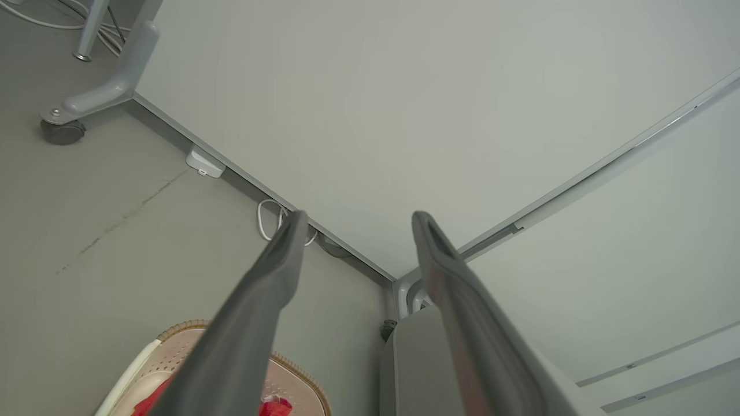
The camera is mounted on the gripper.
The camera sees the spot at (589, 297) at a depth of 975 millimetres.
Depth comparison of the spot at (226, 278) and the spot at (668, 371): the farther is the spot at (668, 371).
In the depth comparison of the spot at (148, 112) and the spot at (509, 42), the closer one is the spot at (509, 42).
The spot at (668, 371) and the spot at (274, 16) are 1779 millimetres apart.
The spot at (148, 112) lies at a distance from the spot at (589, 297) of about 1499 millimetres.
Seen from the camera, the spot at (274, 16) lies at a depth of 555 millimetres.
